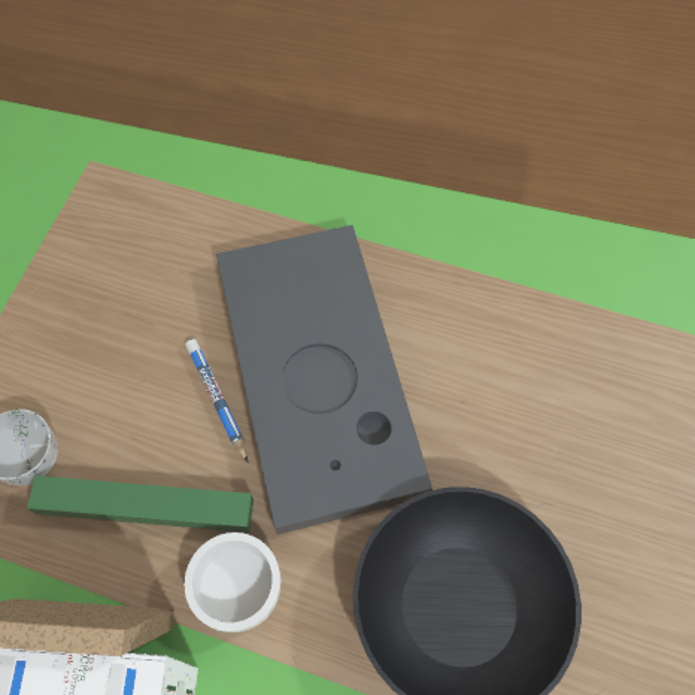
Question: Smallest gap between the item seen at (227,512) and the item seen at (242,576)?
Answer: 0.6 cm

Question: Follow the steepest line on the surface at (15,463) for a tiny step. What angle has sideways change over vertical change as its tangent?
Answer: 90°

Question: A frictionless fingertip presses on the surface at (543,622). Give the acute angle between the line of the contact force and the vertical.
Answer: 46°

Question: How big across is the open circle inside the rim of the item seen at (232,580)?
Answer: 4.7 cm

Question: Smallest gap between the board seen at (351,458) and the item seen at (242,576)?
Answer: 1.2 cm

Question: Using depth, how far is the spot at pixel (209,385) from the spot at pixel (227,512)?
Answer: 9.1 cm

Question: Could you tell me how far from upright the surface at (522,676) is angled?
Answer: 41°

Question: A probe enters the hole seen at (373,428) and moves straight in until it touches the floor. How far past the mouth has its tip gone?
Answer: 1.4 cm

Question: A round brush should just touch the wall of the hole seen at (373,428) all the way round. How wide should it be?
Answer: 2.3 cm

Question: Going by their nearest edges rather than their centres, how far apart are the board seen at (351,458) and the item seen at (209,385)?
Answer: 0.8 cm

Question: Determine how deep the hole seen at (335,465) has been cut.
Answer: 0.5 cm

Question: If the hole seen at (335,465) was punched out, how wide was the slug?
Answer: 0.7 cm

